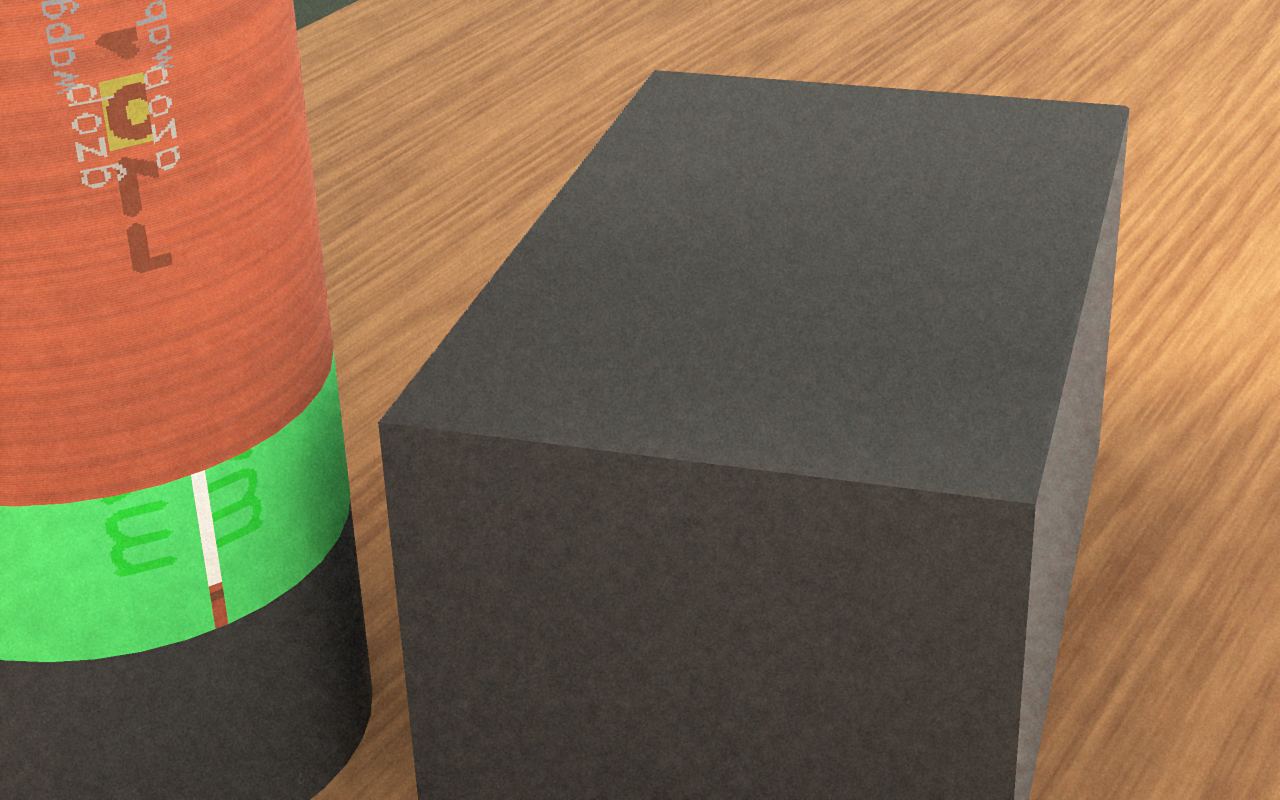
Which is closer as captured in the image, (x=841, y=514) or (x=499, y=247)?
(x=841, y=514)

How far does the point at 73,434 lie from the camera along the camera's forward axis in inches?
11.28

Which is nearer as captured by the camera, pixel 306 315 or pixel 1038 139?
pixel 306 315

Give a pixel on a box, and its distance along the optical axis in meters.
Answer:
[764, 454], 0.283 meters

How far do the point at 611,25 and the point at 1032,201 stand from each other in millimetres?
321

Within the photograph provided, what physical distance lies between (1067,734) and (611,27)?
1.176 feet

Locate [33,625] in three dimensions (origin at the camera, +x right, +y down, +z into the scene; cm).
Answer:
(-8.7, 3.2, 30.1)

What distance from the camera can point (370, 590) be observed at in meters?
0.388

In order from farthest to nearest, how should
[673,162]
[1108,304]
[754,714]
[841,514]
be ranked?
[1108,304] → [673,162] → [754,714] → [841,514]

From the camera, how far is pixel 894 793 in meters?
0.302

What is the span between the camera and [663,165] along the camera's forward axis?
37.0 centimetres

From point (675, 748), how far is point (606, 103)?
0.317 m

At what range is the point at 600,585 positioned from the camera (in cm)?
29.8

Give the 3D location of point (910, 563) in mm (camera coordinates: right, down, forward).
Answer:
(36, 22, 282)

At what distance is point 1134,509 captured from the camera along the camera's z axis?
404 millimetres

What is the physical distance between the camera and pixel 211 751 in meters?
0.319

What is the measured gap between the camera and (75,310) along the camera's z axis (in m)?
0.278

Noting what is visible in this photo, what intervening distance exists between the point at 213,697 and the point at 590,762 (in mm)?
57
